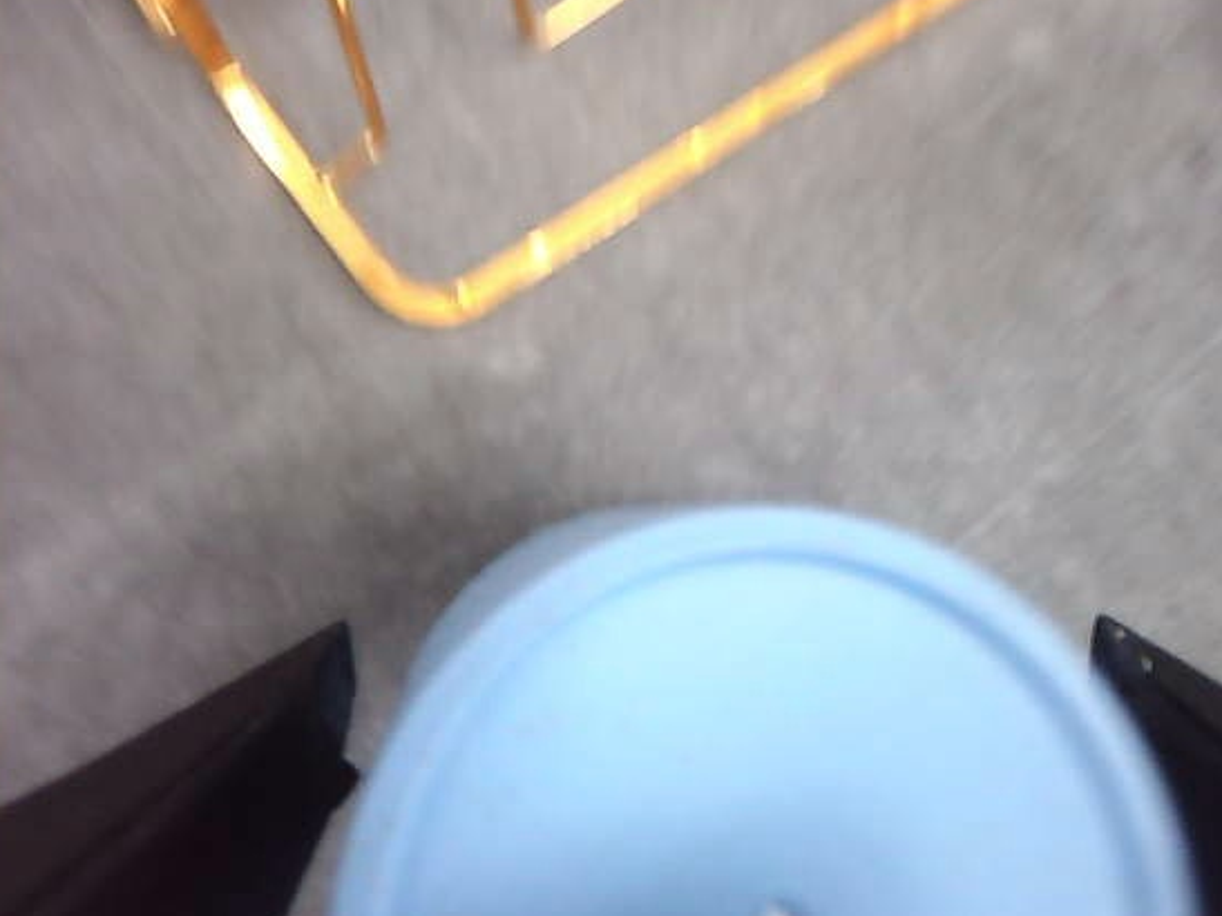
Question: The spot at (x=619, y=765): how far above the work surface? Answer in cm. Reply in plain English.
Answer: Measured up from the work surface, the spot at (x=619, y=765) is at 10.9cm.

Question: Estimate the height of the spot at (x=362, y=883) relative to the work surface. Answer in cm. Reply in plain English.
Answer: Measured up from the work surface, the spot at (x=362, y=883) is at 10.9cm.

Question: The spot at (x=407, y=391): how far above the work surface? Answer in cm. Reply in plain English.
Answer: The spot at (x=407, y=391) is 0.0cm above the work surface.

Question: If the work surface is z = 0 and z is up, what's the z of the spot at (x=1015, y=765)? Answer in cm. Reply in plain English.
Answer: The spot at (x=1015, y=765) is 10.8cm above the work surface.

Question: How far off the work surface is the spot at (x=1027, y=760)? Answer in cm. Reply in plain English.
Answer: Measured up from the work surface, the spot at (x=1027, y=760) is at 10.8cm.

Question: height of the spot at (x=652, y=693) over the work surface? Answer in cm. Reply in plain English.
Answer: Relative to the work surface, the height of the spot at (x=652, y=693) is 10.8cm.

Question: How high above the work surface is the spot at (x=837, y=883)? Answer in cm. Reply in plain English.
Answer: Relative to the work surface, the height of the spot at (x=837, y=883) is 10.9cm.

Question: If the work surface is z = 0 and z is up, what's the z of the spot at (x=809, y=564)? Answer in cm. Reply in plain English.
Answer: Relative to the work surface, the height of the spot at (x=809, y=564) is 10.8cm.

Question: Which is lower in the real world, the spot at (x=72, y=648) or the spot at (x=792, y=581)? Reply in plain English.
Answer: The one that's lower is the spot at (x=72, y=648).

